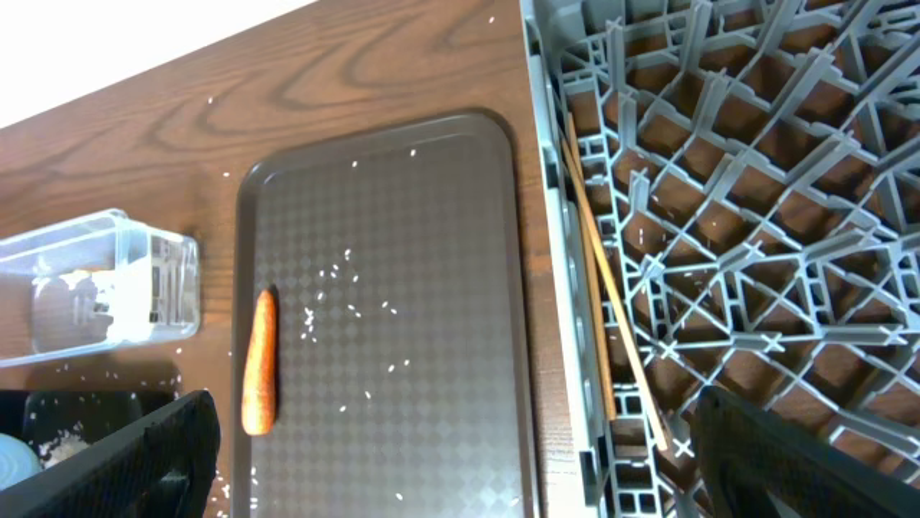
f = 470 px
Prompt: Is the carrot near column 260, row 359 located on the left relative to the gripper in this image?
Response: yes

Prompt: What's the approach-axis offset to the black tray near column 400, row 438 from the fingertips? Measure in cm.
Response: 23.4 centimeters

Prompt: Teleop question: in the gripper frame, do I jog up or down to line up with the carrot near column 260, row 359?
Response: down

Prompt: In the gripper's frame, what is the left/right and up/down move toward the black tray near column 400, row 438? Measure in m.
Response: 0.050 meters left, 0.244 meters down

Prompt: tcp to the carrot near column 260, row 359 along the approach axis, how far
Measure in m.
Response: 0.296 meters

